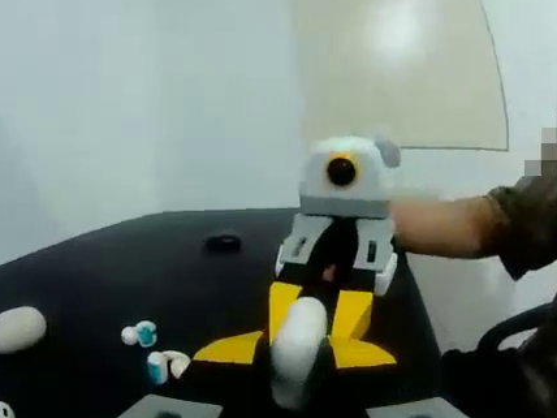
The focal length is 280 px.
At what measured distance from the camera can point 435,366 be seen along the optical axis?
0.393 feet

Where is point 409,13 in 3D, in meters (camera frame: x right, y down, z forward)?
(0.375, -0.580, 0.594)

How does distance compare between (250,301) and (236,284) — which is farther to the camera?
(236,284)

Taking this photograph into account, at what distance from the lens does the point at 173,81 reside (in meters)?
0.769

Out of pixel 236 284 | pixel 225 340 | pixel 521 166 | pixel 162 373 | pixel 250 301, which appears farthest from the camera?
pixel 521 166

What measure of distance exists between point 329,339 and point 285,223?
0.439m

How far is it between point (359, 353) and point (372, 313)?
0.120 metres

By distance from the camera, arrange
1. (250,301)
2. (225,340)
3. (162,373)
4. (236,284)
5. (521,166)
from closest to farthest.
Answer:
(225,340) → (162,373) → (250,301) → (236,284) → (521,166)

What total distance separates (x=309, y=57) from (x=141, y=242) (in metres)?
0.626

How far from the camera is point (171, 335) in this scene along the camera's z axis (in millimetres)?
176

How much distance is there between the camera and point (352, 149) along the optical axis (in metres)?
0.200

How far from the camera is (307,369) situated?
104mm

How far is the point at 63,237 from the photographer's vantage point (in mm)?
509

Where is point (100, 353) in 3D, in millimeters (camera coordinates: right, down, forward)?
(-126, 100, 143)

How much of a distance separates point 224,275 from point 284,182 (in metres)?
0.496

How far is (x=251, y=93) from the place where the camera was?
73.1cm

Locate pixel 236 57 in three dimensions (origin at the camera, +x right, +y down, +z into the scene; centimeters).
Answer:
(-13.0, -44.2, 71.9)

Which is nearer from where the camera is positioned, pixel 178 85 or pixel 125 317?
pixel 125 317

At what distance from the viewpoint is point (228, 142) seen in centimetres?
77.0

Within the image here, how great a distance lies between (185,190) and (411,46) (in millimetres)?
806

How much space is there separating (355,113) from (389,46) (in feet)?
0.770

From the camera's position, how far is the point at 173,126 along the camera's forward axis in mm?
796

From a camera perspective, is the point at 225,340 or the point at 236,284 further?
the point at 236,284
